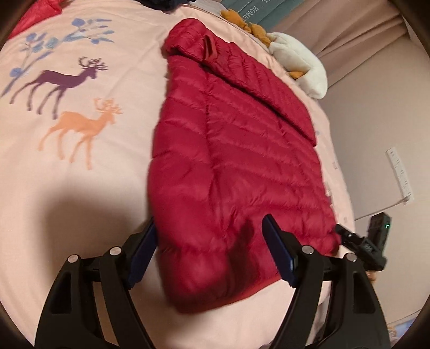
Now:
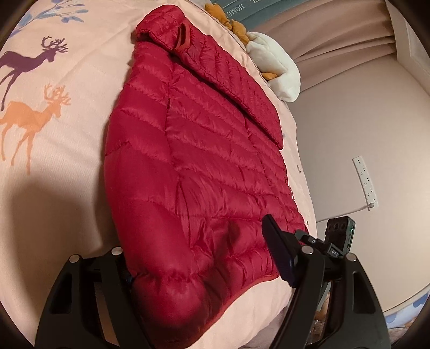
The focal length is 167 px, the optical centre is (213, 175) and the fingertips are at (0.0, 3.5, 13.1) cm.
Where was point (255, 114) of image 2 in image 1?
[287, 113]
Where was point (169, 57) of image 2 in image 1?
[201, 68]
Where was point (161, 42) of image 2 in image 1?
[190, 54]
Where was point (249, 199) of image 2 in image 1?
[286, 190]
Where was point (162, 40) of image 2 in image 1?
[191, 53]
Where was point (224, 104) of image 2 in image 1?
[257, 106]
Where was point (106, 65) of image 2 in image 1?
[146, 79]
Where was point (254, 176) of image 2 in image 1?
[290, 170]
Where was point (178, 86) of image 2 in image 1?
[214, 93]
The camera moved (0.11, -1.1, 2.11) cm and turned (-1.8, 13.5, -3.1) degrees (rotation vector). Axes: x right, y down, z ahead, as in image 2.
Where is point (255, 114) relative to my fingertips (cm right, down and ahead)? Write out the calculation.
In image 1: (287, 113)
Lens distortion: too large to triangulate
Estimated depth ~ 31.6 cm
Right of the camera ~ 8.5 cm
Down from the camera ~ -12.5 cm
From the fingertips = (right, down, depth) - fingertips = (8.5, -12.5, 31.6) - (0.0, 3.5, 13.1) = (8.5, -16.0, 18.5) cm
Between the fingers? no
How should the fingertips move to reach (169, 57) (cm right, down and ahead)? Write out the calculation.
In image 1: (201, 68)
Lens distortion: too large to triangulate
Estimated depth ~ 17.7 cm
Right of the camera ~ -6.0 cm
Down from the camera ~ -16.0 cm
From the fingertips = (right, down, depth) - fingertips = (-6.0, -16.0, 17.7) - (0.0, 3.5, 13.1) = (-6.0, -19.5, 4.6) cm
Between the fingers? no
